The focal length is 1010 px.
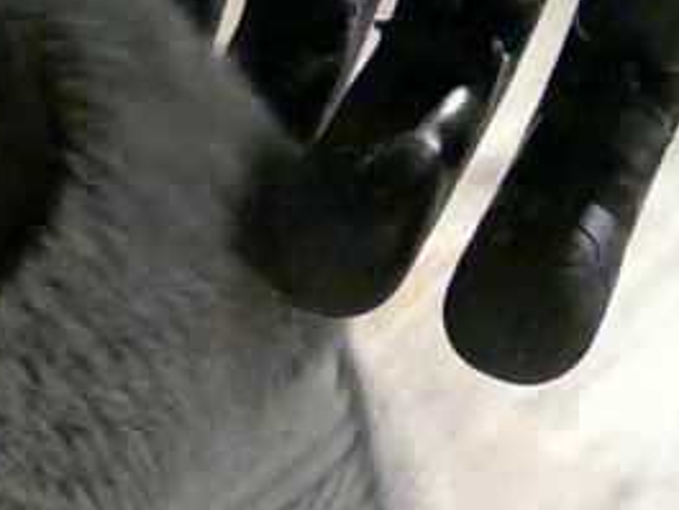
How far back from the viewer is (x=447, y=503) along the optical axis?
26.30 inches

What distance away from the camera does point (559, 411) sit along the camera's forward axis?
72.6cm

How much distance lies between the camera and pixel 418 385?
2.395ft

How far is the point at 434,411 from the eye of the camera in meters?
0.715

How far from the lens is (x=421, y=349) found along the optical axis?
2.465 ft

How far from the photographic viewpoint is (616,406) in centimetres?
73.4
